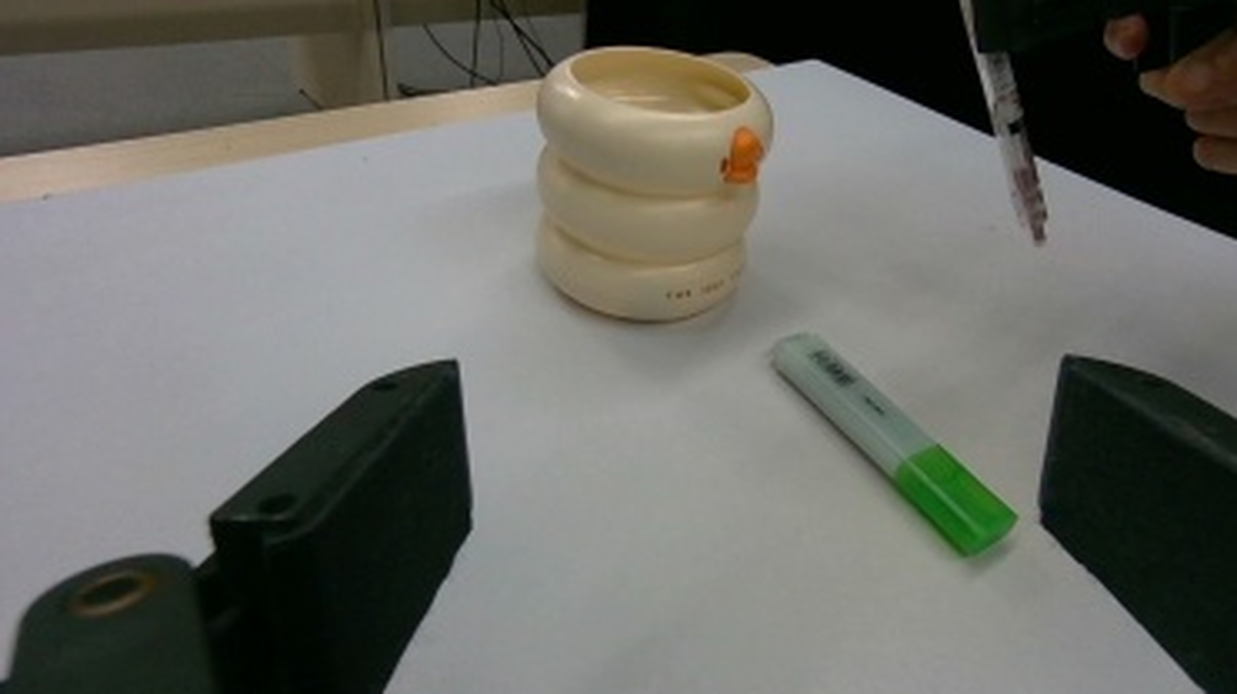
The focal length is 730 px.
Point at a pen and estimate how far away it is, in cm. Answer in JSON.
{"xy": [968, 515], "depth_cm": 25.5}
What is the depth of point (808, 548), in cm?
25.2
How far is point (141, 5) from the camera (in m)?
1.33
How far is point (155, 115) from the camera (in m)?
1.80
